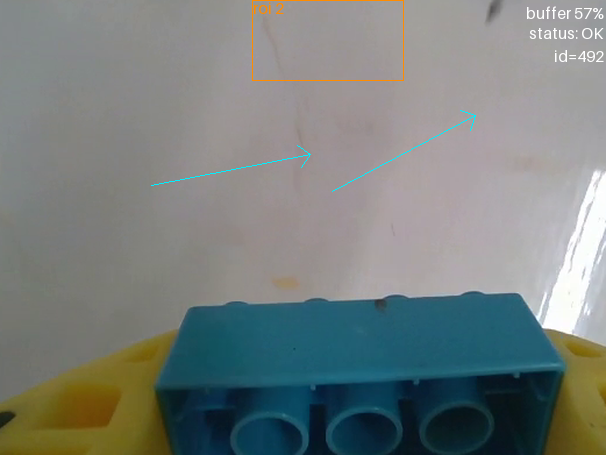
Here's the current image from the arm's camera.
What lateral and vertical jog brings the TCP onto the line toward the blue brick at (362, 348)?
Left 0.1 centimeters, then up 1.7 centimeters.
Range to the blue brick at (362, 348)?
About 7.4 centimeters.
